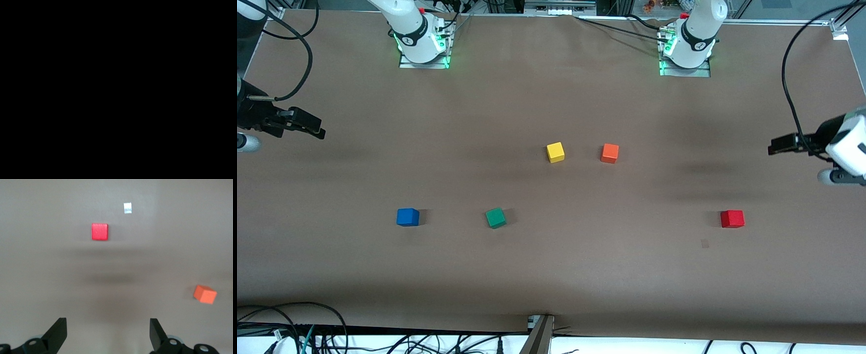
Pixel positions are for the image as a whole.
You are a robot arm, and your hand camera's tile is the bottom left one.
Please give the three-axis offset from the jaws to the red cube at pixel column 100, row 231.
0.044 m left, 0.150 m up and 0.285 m forward from the fingertips.
